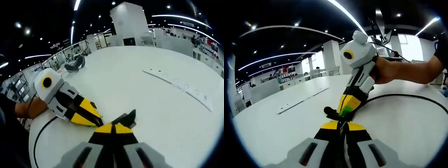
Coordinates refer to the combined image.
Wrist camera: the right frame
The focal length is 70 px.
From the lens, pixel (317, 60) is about 5.67 m away.
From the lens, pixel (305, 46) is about 3.98 m away.
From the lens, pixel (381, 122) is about 0.11 m away.
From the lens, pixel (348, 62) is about 0.18 m away.
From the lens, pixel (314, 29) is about 2.24 m away.
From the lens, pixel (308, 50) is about 4.80 m away.
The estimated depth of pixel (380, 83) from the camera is 0.18 m.
